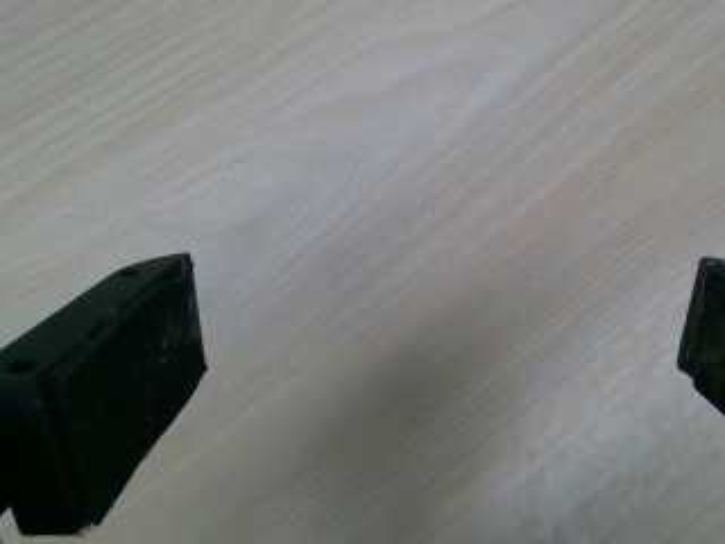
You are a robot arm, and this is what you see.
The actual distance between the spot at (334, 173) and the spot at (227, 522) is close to 11 centimeters.
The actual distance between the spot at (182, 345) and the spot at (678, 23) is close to 20 centimeters.
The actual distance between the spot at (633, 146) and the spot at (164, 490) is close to 19 centimeters.
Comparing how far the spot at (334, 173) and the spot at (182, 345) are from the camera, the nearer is the spot at (182, 345).
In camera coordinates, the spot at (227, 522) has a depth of 15 centimeters.
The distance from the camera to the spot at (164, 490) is 15 centimeters.
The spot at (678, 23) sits 17 centimeters from the camera.
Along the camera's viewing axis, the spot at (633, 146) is 16 centimeters out.
